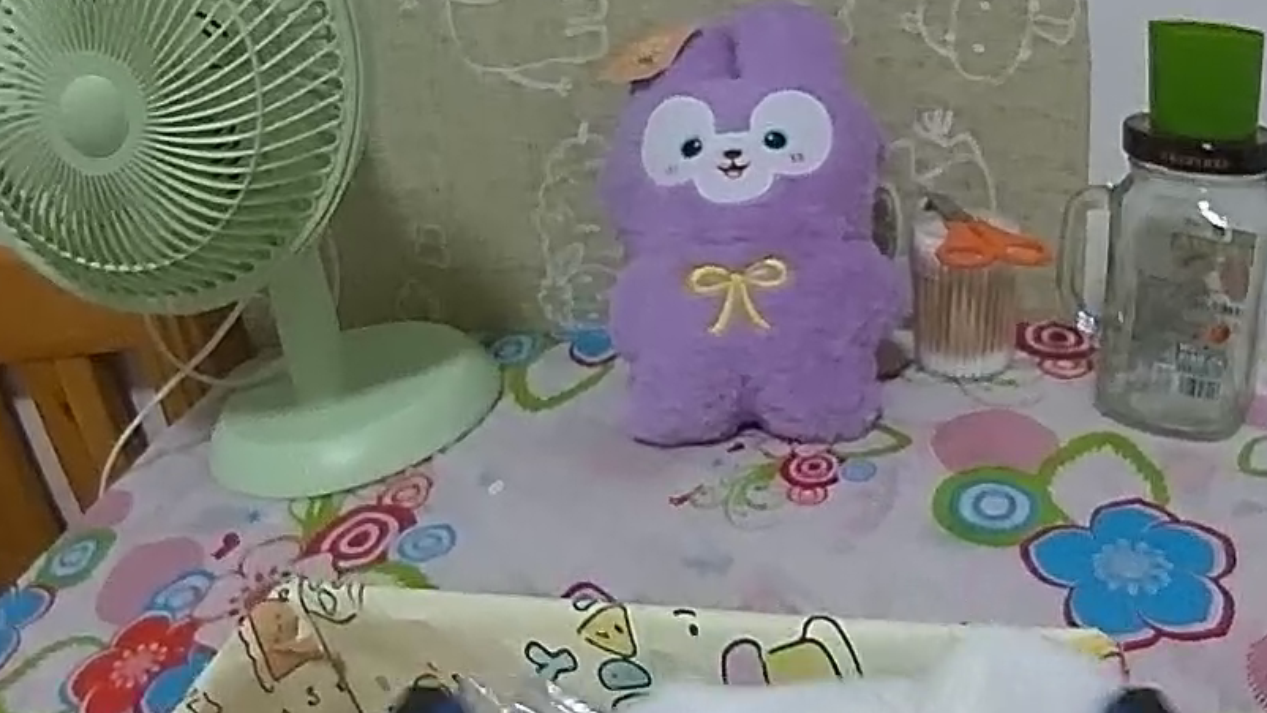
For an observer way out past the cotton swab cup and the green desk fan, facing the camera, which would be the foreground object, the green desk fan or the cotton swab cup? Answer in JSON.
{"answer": "the cotton swab cup"}
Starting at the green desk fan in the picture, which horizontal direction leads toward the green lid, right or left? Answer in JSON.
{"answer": "right"}
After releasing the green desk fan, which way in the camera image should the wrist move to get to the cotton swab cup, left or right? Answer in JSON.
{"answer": "right"}
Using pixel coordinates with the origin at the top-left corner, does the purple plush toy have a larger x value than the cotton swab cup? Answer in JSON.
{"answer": "no"}
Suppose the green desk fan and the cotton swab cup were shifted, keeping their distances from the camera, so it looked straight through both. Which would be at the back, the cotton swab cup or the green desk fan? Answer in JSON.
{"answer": "the cotton swab cup"}
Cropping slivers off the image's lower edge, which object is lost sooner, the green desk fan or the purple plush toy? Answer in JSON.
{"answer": "the purple plush toy"}
